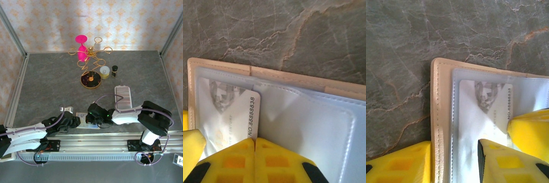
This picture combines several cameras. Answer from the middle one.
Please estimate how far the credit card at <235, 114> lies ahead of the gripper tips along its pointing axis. 1.2 centimetres
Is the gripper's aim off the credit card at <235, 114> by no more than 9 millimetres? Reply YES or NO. NO
